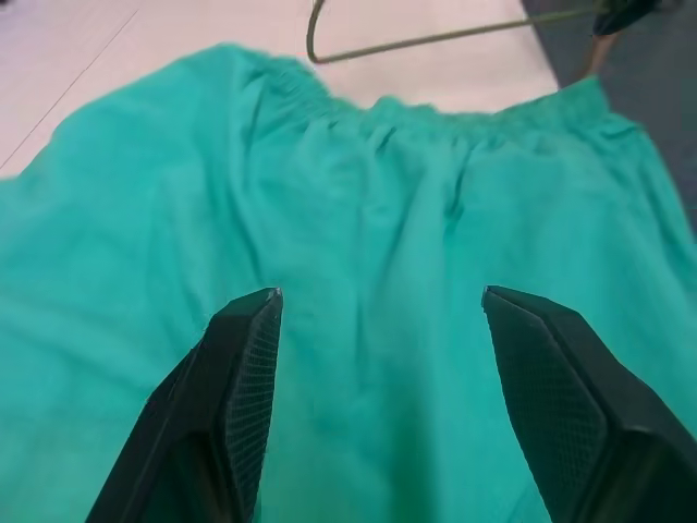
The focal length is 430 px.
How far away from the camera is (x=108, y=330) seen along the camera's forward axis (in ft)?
0.58

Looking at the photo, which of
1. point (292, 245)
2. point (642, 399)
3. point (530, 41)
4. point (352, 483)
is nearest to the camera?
point (642, 399)

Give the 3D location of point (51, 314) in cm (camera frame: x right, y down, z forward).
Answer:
(-12.5, 2.1, 18.0)

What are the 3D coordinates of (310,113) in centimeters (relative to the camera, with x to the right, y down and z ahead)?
(-2.3, -9.2, 26.2)

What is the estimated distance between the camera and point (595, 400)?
0.204 ft

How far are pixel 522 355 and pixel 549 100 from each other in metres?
0.23

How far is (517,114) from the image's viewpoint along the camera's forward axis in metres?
0.26

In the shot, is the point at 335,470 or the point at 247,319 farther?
the point at 335,470

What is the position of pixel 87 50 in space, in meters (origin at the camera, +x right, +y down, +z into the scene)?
(-0.231, -0.188, 0.375)

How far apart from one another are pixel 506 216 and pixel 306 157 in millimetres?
108

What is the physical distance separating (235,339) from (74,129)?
0.23 metres

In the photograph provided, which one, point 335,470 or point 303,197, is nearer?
point 335,470

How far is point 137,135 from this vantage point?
24.7cm

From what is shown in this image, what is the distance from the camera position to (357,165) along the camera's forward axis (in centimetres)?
22.9

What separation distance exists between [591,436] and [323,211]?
0.16 meters

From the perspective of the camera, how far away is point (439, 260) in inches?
7.33

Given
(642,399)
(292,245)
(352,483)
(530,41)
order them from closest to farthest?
(642,399), (352,483), (292,245), (530,41)

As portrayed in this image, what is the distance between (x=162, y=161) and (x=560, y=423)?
0.23 metres

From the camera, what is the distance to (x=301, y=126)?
25.5 centimetres

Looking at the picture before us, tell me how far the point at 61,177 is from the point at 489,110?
0.889 feet

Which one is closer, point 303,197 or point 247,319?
point 247,319

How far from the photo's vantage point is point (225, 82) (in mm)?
263

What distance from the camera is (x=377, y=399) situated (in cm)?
15.5
